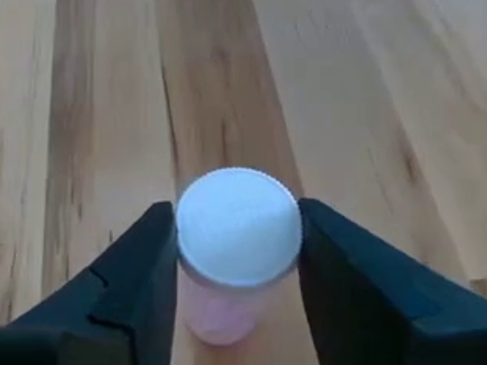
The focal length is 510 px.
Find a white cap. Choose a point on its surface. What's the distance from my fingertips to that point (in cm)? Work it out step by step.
Where the fingertips would meet: at (239, 224), depth ≈ 10.9 cm
White cap: at (238, 212), depth ≈ 10.1 cm
Ahead = object depth - fingertip depth = 10.1 - 10.9 = -0.8 cm
Right of the fingertips ≈ -0.1 cm
Down from the fingertips ≈ -0.4 cm
Distance = sqrt(ahead^2 + right^2 + down^2) = sqrt((-0.8)^2 + (-0.1)^2 + (-0.4)^2) = 0.9 cm
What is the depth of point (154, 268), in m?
0.074
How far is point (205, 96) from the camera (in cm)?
19.8
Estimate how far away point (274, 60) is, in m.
0.209
